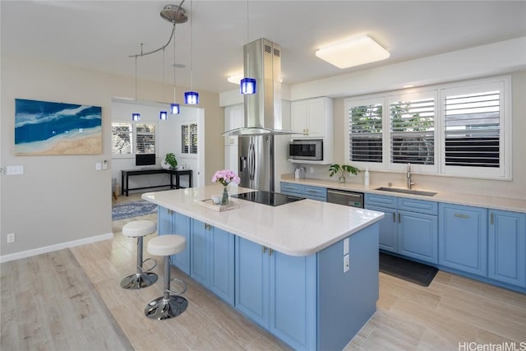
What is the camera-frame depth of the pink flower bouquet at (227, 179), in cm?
269.5
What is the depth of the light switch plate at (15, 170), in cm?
359.4
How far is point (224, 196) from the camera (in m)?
2.639
